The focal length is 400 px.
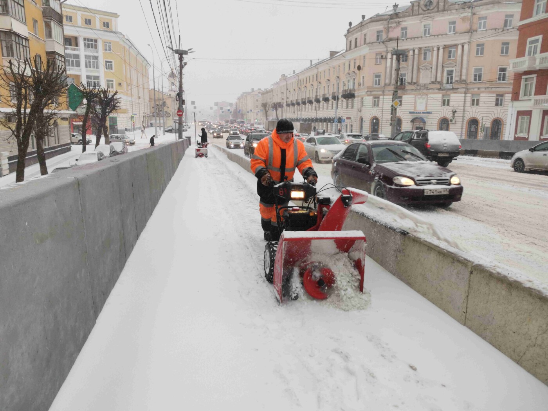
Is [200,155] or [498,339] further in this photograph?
[200,155]

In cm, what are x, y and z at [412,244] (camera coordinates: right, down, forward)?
(150, 43, 429)

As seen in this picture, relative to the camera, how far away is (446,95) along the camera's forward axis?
2124 inches

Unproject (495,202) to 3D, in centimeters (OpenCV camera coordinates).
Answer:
(537, -7, 960)

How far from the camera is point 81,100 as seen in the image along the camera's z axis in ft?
111

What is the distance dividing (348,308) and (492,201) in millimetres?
7603

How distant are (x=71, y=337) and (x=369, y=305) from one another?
2660 mm

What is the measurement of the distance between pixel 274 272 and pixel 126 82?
251 ft

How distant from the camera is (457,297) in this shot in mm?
3529

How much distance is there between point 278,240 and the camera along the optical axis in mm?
4738

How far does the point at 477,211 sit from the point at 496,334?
6235 mm

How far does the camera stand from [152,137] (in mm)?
33656

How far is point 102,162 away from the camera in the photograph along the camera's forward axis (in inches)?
200

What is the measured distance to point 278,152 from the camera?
4.89 metres

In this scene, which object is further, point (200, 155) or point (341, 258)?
point (200, 155)

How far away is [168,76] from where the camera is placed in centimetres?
4800

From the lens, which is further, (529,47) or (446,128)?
(446,128)

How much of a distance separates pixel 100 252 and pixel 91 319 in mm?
664

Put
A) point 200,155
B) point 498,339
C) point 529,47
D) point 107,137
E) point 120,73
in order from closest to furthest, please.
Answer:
1. point 498,339
2. point 200,155
3. point 529,47
4. point 107,137
5. point 120,73

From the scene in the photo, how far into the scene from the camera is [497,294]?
9.92ft

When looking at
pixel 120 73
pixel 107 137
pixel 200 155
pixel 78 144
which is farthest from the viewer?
pixel 120 73

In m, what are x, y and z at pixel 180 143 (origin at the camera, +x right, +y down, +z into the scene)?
(-5.19, -3.41, 21.88)

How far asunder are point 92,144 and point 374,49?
137 feet
